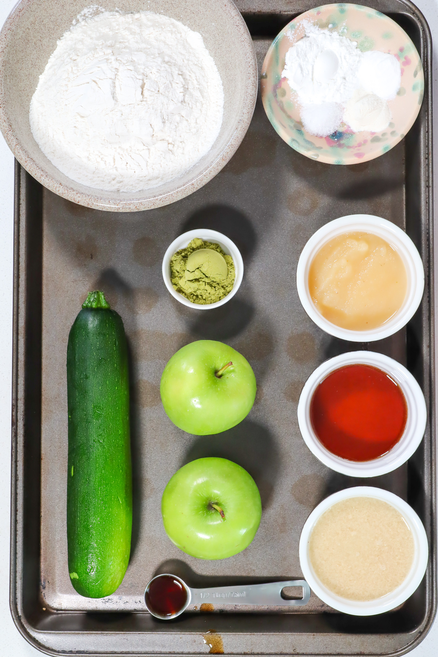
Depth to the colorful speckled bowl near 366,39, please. Around 48.9 centimetres
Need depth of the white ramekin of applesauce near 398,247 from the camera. Around 47.9 centimetres
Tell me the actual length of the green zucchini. Around 23.0 centimetres
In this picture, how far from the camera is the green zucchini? Around 47.5 centimetres
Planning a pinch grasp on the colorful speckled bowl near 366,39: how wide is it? Around 12.3 centimetres
